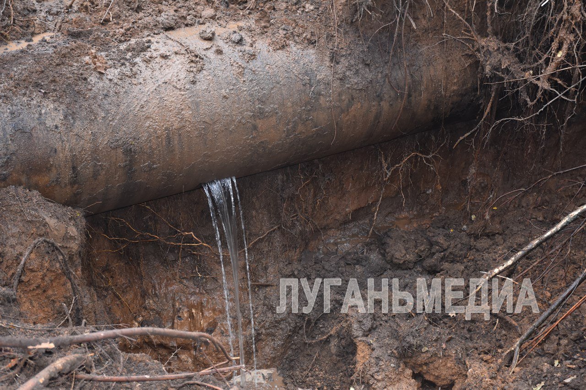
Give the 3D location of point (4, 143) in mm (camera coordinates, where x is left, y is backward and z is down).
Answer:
(1412, -2592, -253)

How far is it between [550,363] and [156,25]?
3248 mm

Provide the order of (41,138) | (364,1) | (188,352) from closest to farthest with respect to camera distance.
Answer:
(41,138) → (364,1) → (188,352)

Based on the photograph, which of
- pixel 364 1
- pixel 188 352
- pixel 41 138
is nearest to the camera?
pixel 41 138

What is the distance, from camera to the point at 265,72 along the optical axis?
126 inches

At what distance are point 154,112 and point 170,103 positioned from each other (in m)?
0.11

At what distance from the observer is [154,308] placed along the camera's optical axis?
13.3ft

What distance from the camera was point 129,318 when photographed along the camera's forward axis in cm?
394

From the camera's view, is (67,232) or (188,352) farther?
(188,352)

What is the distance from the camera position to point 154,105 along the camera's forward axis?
2.92 meters

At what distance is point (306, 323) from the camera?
4191mm

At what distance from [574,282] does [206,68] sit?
235 centimetres

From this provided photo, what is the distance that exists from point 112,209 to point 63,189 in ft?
1.33

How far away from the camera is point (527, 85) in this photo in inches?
142

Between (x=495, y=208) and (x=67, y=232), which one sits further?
(x=495, y=208)

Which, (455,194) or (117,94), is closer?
(117,94)

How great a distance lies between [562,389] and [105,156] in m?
2.99

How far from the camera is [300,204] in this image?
4.29m

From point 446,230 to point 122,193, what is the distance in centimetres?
267

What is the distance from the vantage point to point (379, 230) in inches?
179

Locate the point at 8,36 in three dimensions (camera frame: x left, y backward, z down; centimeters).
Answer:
(156, -291, -87)

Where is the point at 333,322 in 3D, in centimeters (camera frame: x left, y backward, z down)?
(-31, -409, 98)

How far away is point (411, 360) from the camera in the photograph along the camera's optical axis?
12.2ft
